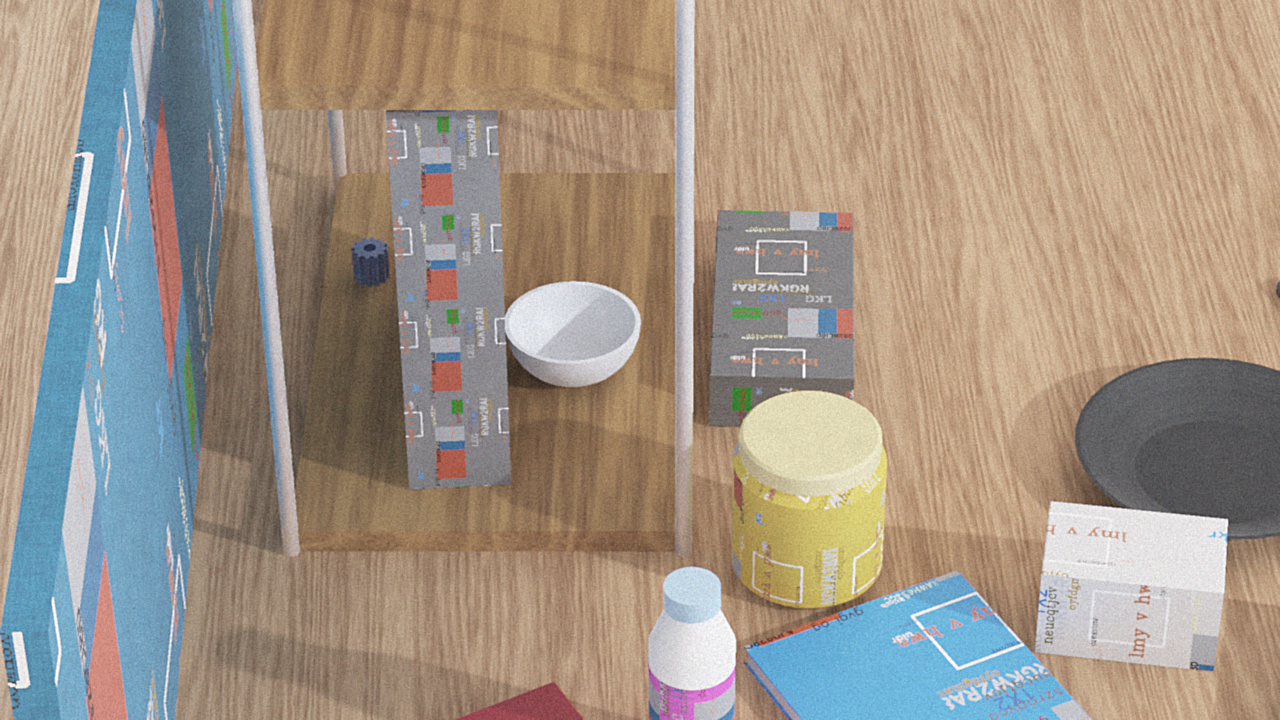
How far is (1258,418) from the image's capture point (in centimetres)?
209.4

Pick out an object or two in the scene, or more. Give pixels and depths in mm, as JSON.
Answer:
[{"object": "bottle", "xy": [691, 651], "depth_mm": 1794}, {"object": "gear", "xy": [370, 262], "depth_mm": 2183}]

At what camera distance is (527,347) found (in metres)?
2.124

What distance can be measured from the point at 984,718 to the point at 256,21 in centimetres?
87.7

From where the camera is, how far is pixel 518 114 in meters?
2.379

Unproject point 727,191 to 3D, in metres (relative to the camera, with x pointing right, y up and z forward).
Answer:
(0.059, 0.113, 2.303)

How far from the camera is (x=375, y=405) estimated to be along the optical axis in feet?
6.878

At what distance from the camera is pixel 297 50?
1841 mm

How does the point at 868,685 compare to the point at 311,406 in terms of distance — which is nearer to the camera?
the point at 868,685

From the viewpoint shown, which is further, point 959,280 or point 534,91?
point 959,280

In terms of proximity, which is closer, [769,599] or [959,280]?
[769,599]

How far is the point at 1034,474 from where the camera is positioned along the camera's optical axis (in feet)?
6.775

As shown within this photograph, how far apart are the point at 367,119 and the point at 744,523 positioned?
0.556m

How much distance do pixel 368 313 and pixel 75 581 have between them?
670mm

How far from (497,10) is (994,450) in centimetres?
43.8

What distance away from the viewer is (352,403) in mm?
2098

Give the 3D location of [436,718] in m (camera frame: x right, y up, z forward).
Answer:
(-0.113, -0.199, 1.900)

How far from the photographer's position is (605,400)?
209.9 cm
